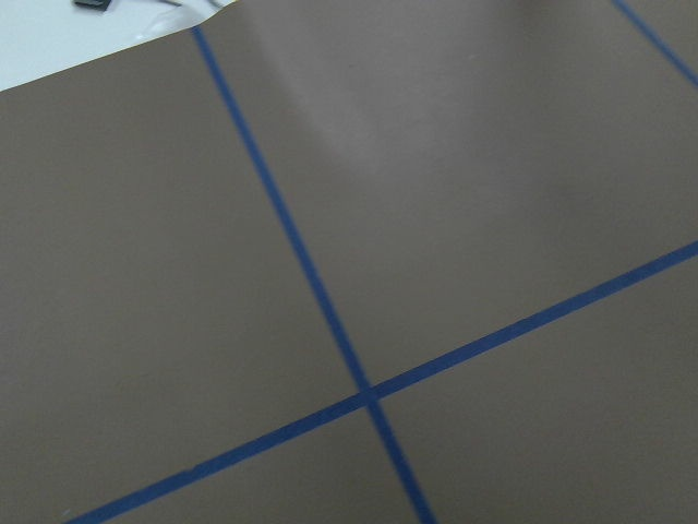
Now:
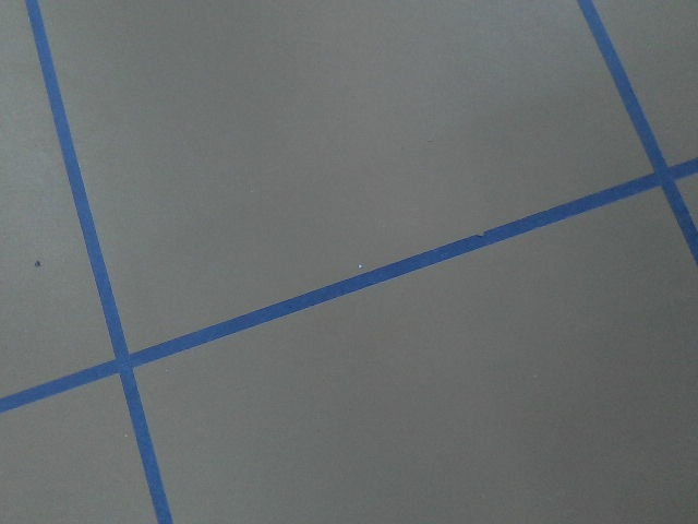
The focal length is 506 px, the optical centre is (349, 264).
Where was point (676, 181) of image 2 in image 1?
[380, 400]
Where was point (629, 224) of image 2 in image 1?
[336, 449]
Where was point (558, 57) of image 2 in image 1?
[272, 284]
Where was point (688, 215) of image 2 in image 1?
[393, 435]
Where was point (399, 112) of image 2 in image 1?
[120, 346]
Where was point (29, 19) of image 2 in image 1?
out of view
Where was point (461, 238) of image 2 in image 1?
[169, 476]
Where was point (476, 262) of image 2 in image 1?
[182, 502]
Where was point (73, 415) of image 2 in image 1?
out of view
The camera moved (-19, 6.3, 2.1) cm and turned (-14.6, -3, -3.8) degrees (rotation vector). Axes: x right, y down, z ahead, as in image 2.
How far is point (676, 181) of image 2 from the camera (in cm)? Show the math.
In image 1: (380, 400)
Lens distortion: small
Corrected for the turn = (380, 400) rotated by (14.6, 3, 3.8) degrees = (401, 271)
Shift in x = 401 - 676 = -275 px
Pixels from centre = 401 - 349 = 52 px
Depth = (focal length * move right - pixels from centre * move ahead) / shift = (506 * (-19) - 52 * 2.1) / (-275) = (-9614 - 109.2) / (-275) = -9723.2 / (-275) = 35.4 cm
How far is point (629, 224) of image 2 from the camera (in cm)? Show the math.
In image 1: (336, 449)
Lens distortion: small
Corrected for the turn = (336, 449) rotated by (14.6, 3, 3.8) degrees = (355, 312)
Shift in x = 355 - 629 = -274 px
Pixels from centre = 355 - 349 = 6 px
Depth = (focal length * move right - pixels from centre * move ahead) / shift = (506 * (-19) - 6 * 2.1) / (-274) = (-9614 - 12.6) / (-274) = -9626.6 / (-274) = 35.1 cm
